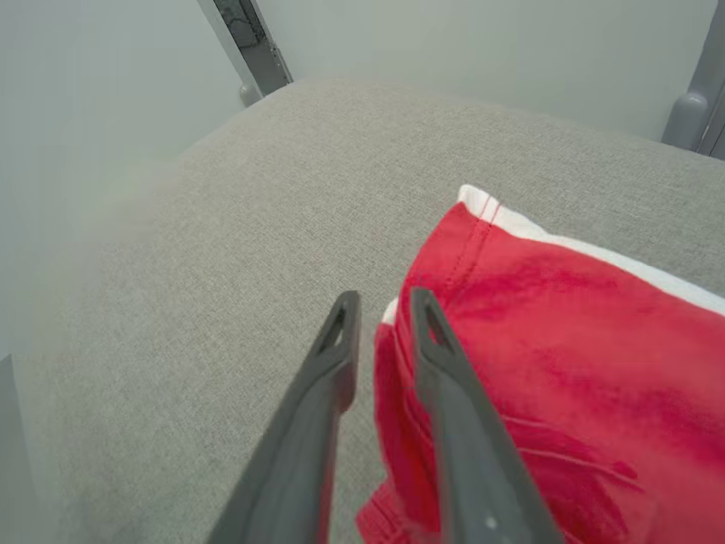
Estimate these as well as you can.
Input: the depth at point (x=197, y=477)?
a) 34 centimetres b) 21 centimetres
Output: b
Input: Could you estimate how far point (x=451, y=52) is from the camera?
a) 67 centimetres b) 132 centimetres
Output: a
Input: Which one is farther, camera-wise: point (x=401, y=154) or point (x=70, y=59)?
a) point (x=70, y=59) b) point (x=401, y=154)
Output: a
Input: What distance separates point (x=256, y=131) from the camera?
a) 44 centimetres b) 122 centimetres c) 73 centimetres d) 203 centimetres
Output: a
